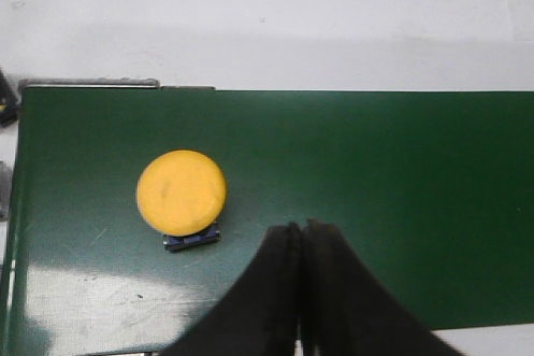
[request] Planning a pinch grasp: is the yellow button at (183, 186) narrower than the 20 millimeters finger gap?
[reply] no
